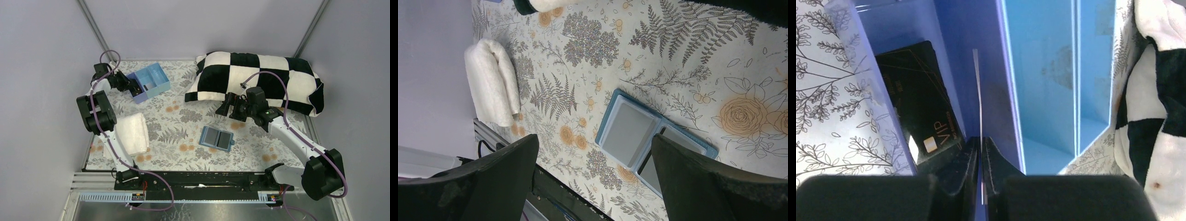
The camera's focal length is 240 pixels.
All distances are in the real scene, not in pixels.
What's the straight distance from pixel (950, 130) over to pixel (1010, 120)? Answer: About 6.2 cm.
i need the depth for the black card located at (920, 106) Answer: About 17.3 cm.
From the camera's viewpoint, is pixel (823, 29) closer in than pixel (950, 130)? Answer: Yes.
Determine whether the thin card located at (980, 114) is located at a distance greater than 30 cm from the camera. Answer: No.
